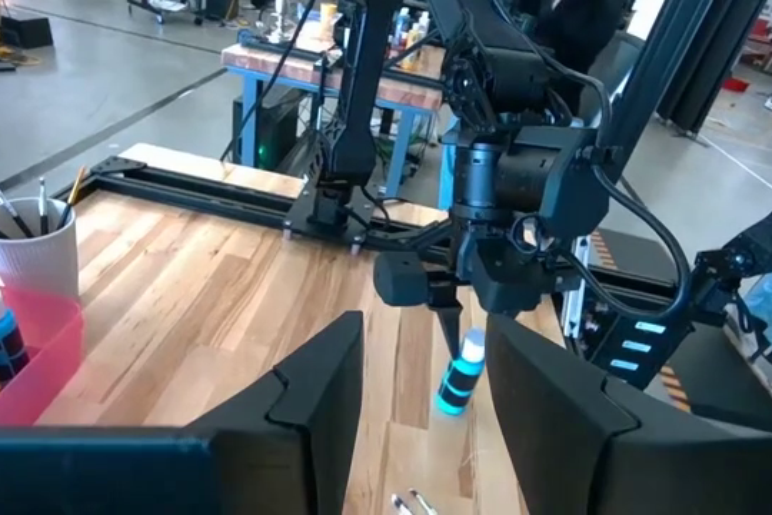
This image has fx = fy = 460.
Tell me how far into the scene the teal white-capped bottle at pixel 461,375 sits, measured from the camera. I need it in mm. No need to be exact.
461 mm.

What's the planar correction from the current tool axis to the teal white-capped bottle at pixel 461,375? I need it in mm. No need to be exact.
Right: 65 mm, down: 209 mm.

